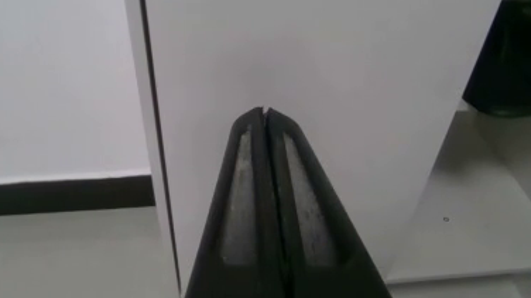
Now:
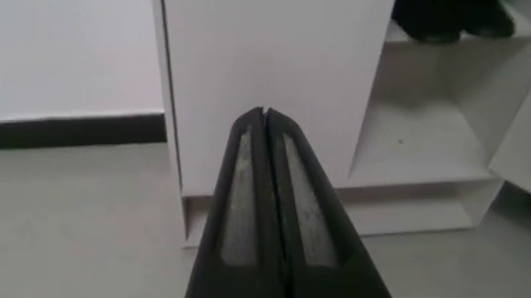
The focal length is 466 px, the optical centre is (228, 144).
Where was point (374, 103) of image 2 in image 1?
hidden
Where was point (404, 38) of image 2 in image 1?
[465, 108]
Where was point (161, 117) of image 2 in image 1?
[150, 176]
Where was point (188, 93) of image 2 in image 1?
[183, 199]
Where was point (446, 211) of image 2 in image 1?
[499, 297]
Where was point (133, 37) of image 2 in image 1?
[119, 92]
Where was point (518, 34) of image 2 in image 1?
out of view
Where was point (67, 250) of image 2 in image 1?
out of view
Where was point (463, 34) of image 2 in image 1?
out of view
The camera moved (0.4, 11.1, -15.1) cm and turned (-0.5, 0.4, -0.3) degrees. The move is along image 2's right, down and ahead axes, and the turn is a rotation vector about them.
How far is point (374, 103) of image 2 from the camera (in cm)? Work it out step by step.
Match in image 1: hidden, so can't triangulate
Estimated depth ≈ 89.0 cm
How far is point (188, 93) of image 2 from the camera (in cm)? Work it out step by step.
Match in image 1: (183, 199)
Lens distortion: small
Corrected for the turn = (183, 199) rotated by (0.5, -0.4, 0.3) degrees = (179, 195)
Parallax in y = 195 - 93 = 102 px
Pixels from centre = 195 - 144 = 51 px
Depth = (focal length * move down - pixels from centre * move ahead) / parallax = (466 * 11.1 - 51 * (-15.1)) / 102 = (5172.6 - (-770.1)) / 102 = 5942.7 / 102 = 58.3 cm
